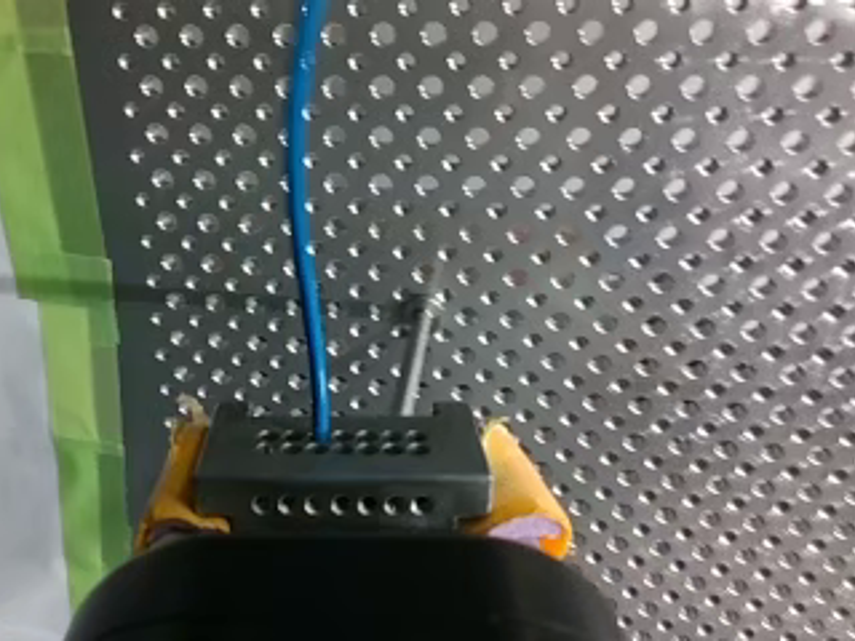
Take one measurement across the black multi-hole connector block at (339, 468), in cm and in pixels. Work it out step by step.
Physical size ≈ 4.0 cm
Edge pixels: (199, 468), (487, 468)
Apparent size = 487 - 199 = 288 px
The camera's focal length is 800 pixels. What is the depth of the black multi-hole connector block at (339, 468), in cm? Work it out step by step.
Distance from the camera = focal length * physical size / apparent size = 800 * 4.0 / 288 = 11.1 cm
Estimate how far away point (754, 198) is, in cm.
32.2
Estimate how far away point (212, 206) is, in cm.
36.5
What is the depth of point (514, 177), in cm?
33.5
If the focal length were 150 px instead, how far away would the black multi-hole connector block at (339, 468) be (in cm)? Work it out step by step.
Distance from the camera = focal length * physical size / apparent size = 150 * 4.0 / 288 = 2.1 cm
